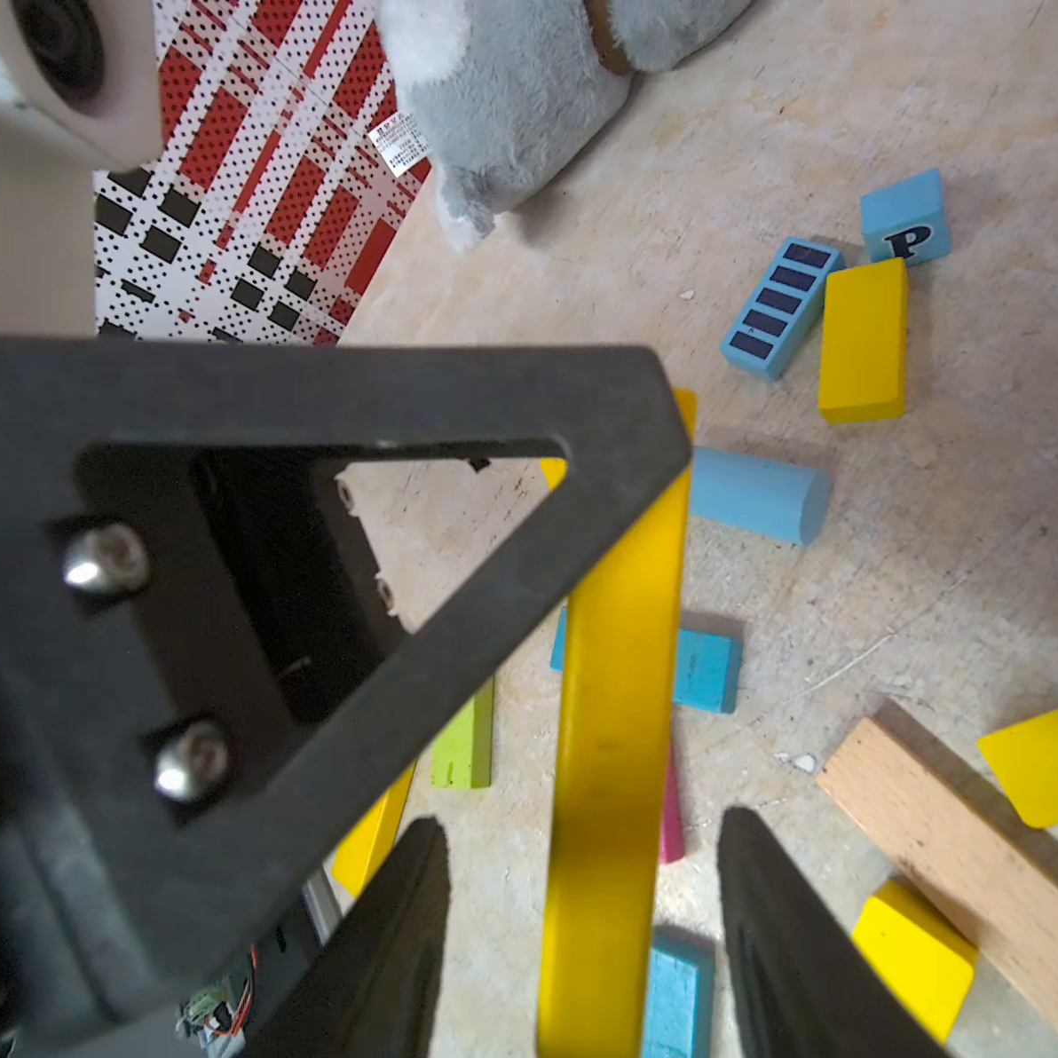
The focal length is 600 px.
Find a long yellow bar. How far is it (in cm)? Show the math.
Location: (590, 1011)
Edges: (557, 763), (665, 772)
Size in pixels = √((665 − 557)² + (772 − 763)²) = 108 px
True size ≈ 1.5 cm
Depth = focal length × true size / size in pixels = 600 × 1.5 / 108 = 8.3 cm
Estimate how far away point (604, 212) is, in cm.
37.4
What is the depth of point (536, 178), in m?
0.380
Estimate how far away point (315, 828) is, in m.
0.062
